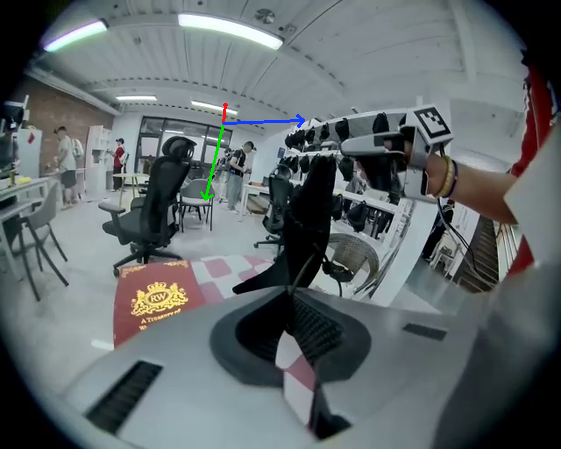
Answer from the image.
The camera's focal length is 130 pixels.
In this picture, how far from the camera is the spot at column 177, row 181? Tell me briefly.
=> Somewhere near 0.9 m.
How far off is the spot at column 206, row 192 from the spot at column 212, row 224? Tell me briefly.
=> ~0.7 m
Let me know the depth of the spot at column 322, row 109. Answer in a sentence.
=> That's 2.4 m.
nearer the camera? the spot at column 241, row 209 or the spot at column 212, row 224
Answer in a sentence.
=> The spot at column 212, row 224 is nearer the lens.
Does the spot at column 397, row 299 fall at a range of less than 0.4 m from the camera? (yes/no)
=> no
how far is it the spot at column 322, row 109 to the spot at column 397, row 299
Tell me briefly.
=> Estimated: 3.7 m.
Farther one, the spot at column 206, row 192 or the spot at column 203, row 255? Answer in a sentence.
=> The more distant is the spot at column 206, row 192.
